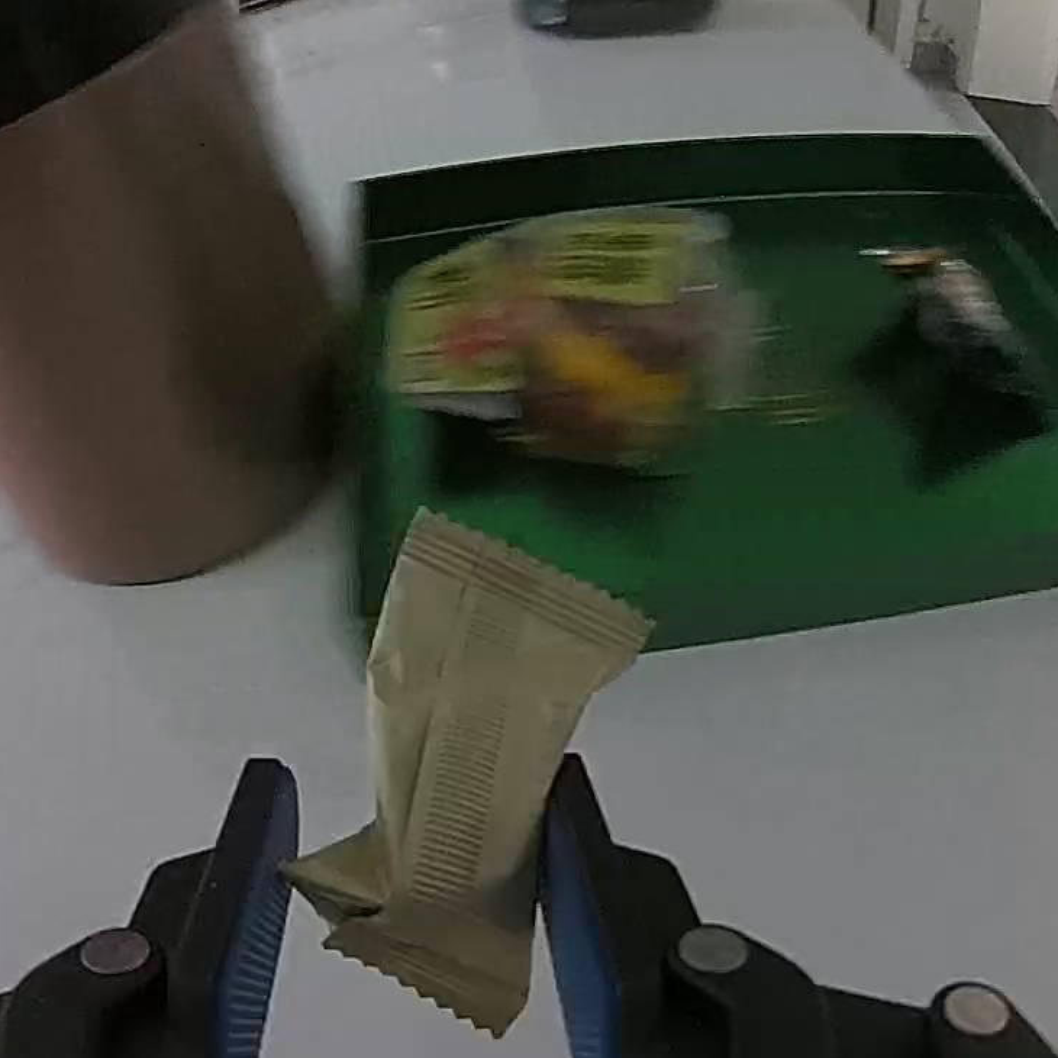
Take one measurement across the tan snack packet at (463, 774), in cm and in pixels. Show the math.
Real size ~ 5.7 cm
Edges: (393, 977), (538, 561)
Size in the image = sqrt((538 - 393)**2 + (977 - 561)**2) = 441 px
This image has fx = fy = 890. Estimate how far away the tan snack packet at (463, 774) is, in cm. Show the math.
Distance from the camera = focal length * real size / size in the image = 890 * 5.7 / 441 = 11.5 cm
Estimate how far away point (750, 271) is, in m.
0.329
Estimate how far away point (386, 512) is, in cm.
28.9
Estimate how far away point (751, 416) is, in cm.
28.8
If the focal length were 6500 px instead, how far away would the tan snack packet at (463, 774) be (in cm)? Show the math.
Distance from the camera = focal length * real size / size in the image = 6500 * 5.7 / 441 = 84.0 cm
